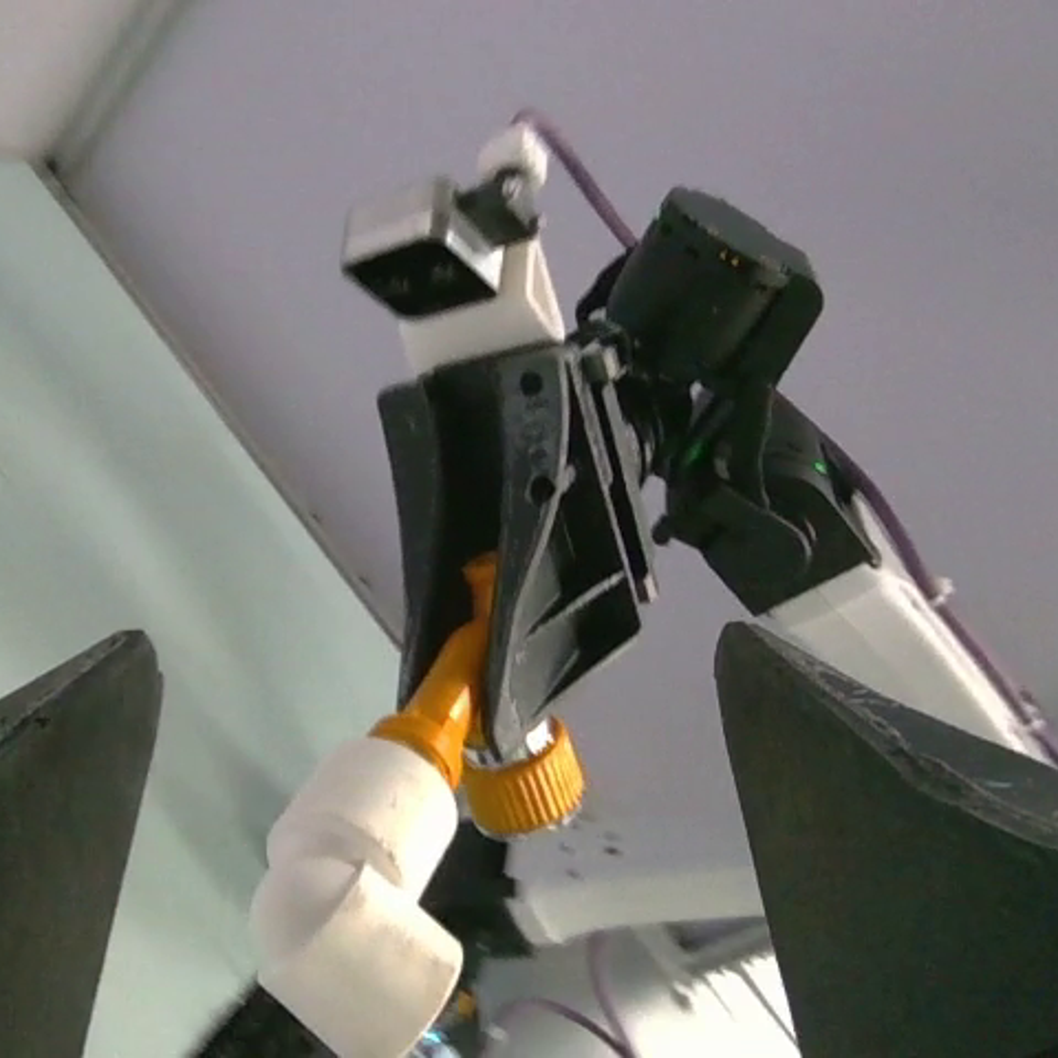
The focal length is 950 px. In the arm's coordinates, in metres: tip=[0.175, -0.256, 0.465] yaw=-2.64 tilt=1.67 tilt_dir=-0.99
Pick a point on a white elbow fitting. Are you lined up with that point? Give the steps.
White elbow fitting: pixel (355, 884)
Spot straight below the gripper: left of the picture
Error right in the picture ≈ 0.035 m
Error up in the picture ≈ -0.002 m
Picture right, in the arm's axes = (cos(yaw), sin(yaw)) = (cos(-2.64), sin(-2.64)) = (-0.877, -0.481)
Picture up, in the arm's axes = (-sin(yaw), cos(yaw)) = (0.481, -0.877)
Move = error right × picture right + error up × picture up = 0.035 × (-0.877, -0.481) + (-0.002) × (0.481, -0.877) = (-0.032, -0.015) m
Goal = tip + move = (0.175, -0.256) + (-0.032, -0.015) = (0.143, -0.271) m
Length of the move = √((-0.032)² + (-0.015)²) = 0.035 m
Lined up (within 0.02 m)? 0.035 ≥ 0.02, so no
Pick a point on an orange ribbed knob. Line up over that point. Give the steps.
Orange ribbed knob: pixel (525, 783)
Spot straight below the gripper: left of the picture
Error right in the picture ≈ 0.112 m
Error up in the picture ≈ 0.063 m
Picture right, in the arm's axes = (cos(yaw), sin(yaw)) = (cos(-2.64), sin(-2.64)) = (-0.877, -0.481)
Picture up, in the arm's axes = (-sin(yaw), cos(yaw)) = (0.481, -0.877)
Move = error right × picture right + error up × picture up = 0.112 × (-0.877, -0.481) + 0.063 × (0.481, -0.877) = (-0.068, -0.109) m
Goal = tip + move = (0.175, -0.256) + (-0.068, -0.109) = (0.107, -0.365) m
Length of the move = √((-0.068)² + (-0.109)²) = 0.128 m
Lined up before moving (within 0.02 m)? 0.128 ≥ 0.02, so no
